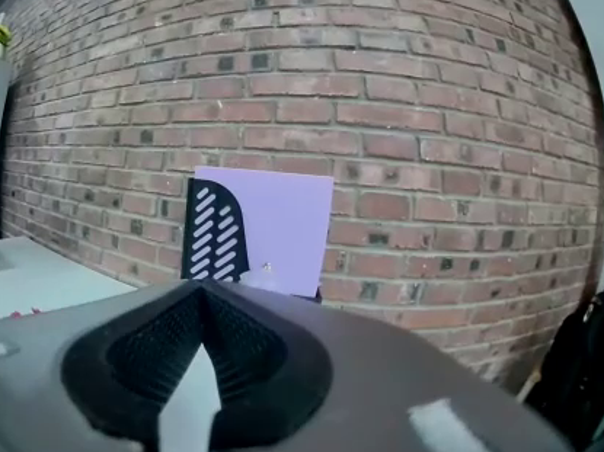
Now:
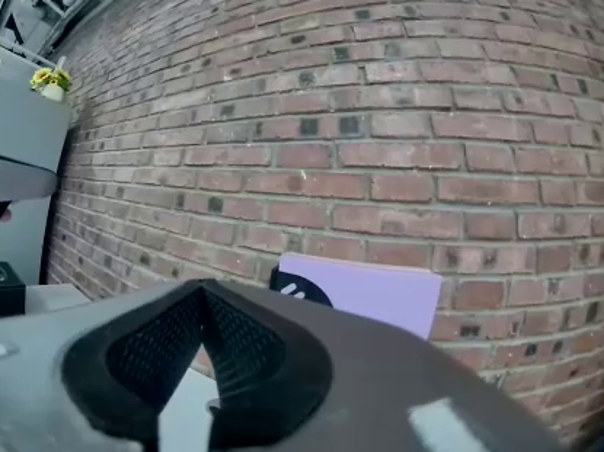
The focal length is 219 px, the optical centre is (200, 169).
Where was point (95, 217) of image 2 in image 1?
[40, 166]
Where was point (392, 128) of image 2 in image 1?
[297, 63]
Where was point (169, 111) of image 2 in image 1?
[105, 56]
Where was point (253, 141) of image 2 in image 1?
[179, 78]
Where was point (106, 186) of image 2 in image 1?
[49, 135]
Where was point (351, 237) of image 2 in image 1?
[259, 153]
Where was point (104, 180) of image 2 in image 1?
[46, 130]
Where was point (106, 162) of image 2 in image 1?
[48, 111]
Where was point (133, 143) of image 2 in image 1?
[72, 90]
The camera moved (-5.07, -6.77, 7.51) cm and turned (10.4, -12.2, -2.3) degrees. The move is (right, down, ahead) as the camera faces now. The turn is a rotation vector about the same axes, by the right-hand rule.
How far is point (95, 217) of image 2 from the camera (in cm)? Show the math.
Match in image 1: (40, 166)
Lens distortion: too large to triangulate
Depth by eye ≈ 75.9 cm
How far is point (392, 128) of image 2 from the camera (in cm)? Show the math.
Match in image 1: (297, 63)
Lens distortion: too large to triangulate
Depth by eye ≈ 33.0 cm
